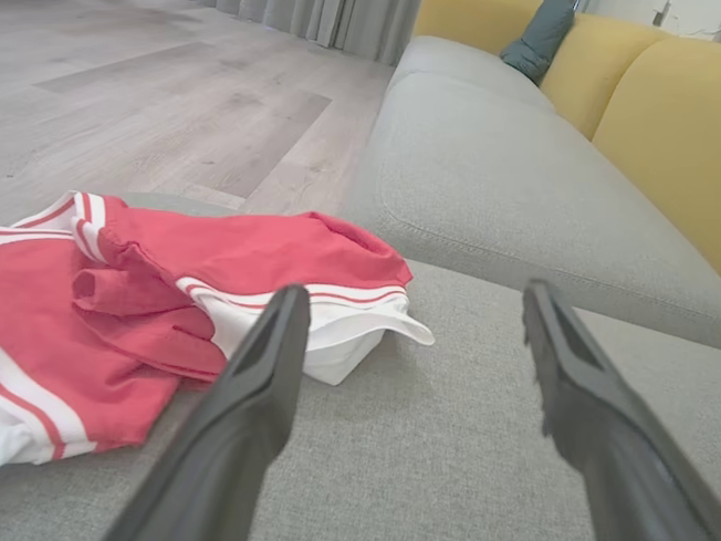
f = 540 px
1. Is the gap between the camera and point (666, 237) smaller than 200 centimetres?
yes
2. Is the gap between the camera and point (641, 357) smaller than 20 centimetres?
no
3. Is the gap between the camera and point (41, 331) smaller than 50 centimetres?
yes
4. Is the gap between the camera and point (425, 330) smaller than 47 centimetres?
yes
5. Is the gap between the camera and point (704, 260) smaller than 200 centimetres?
yes
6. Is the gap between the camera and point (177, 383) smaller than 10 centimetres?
no
